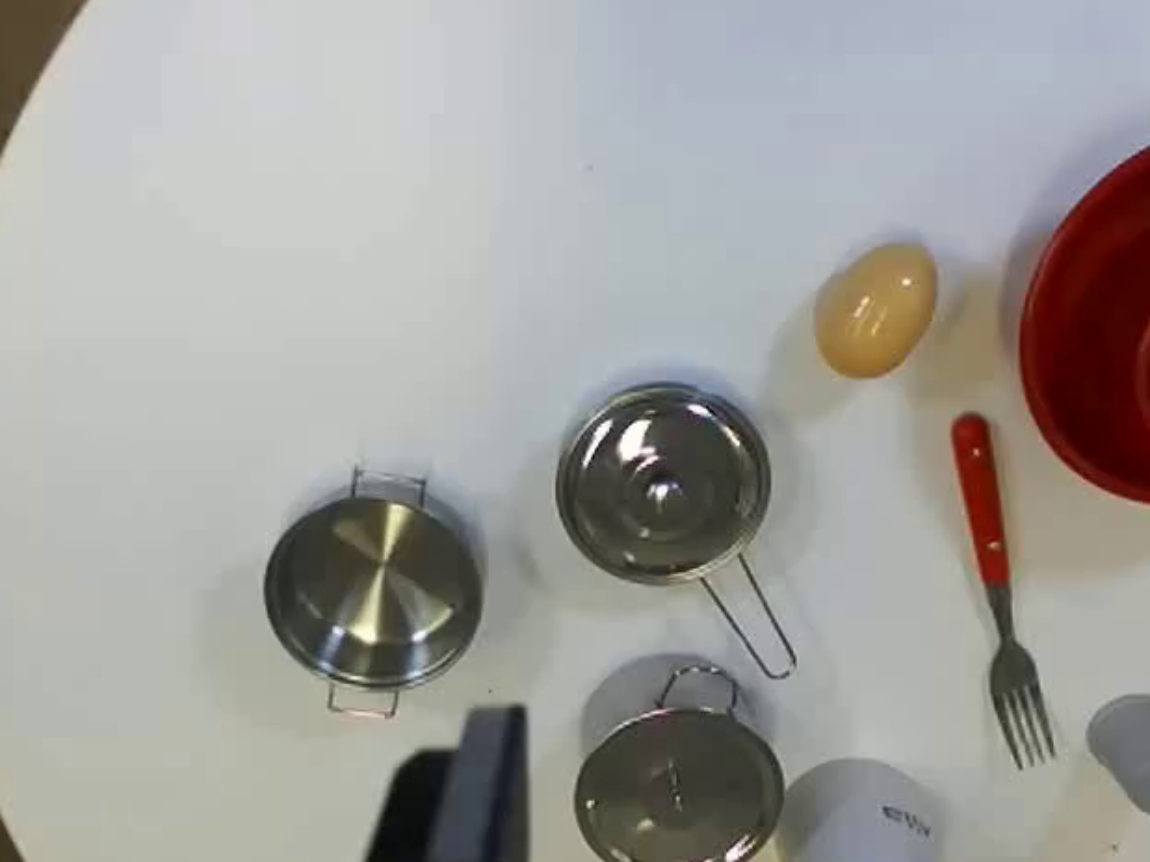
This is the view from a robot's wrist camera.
Prompt: the open steel pot located at (374, 589) broader than 20 centimeters
1) Yes
2) No
Response: 2) No

Prompt: Find the distance between the red-handled fork located at (983, 509) and the lidded steel pan located at (664, 485).
1) 27 centimeters
2) 16 centimeters
Response: 2) 16 centimeters

Prompt: Using depth, how far is the grey shaker located at (1149, 760) from the lidded steel pot located at (679, 796)?
1) 12 centimeters
2) 24 centimeters
Response: 2) 24 centimeters

Prompt: Planning a pinch grasp on the egg located at (879, 311): how wide is it?
1) 6 centimeters
2) 9 centimeters
Response: 1) 6 centimeters

